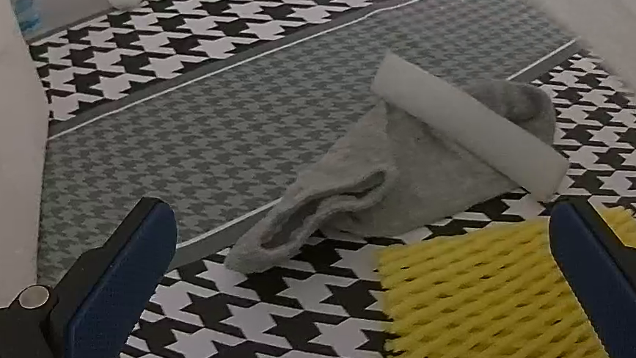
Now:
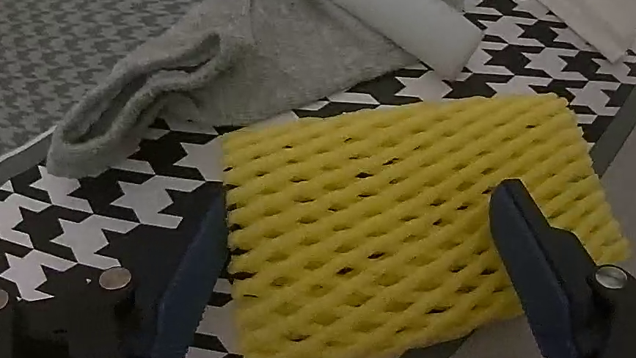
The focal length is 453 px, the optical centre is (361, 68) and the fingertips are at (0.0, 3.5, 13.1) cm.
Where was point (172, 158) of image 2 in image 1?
[329, 260]
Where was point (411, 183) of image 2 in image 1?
[521, 280]
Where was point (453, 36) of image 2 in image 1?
[546, 166]
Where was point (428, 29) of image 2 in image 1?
[527, 161]
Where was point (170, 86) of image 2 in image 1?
[346, 208]
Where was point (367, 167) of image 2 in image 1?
[489, 271]
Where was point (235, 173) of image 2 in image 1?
[391, 279]
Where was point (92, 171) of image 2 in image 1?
[260, 268]
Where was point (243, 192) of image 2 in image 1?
[397, 292]
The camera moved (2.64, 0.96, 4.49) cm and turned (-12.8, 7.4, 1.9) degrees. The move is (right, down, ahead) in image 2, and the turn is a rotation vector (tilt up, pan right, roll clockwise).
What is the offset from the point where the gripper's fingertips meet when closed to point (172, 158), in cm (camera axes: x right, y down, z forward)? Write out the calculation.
Same point in image 1: (329, 260)
Lens distortion: too large to triangulate
Depth by eye ~ 13.1 cm
Right of the camera ~ -5.9 cm
Down from the camera ~ 2.8 cm
From the fingertips = (right, down, depth) - fingertips = (-5.9, 2.8, 13.1) - (0.0, 3.5, 13.1) = (-5.9, -0.7, 0.0) cm
Between the fingers? no
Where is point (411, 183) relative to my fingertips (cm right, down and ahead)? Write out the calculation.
Same point in image 1: (521, 280)
Lens distortion: too large to triangulate
Depth by eye ~ 11.9 cm
Right of the camera = (x - centre x) * depth / focal length = (411 - 361) * 11.9 / 453 = 1.3 cm
Down from the camera = (y - centre y) * depth / focal length = (183 - 68) * 11.9 / 453 = 3.0 cm
From the fingertips = (right, down, depth) - fingertips = (1.3, 3.0, 11.9) - (0.0, 3.5, 13.1) = (1.3, -0.5, -1.2) cm
Between the fingers? yes
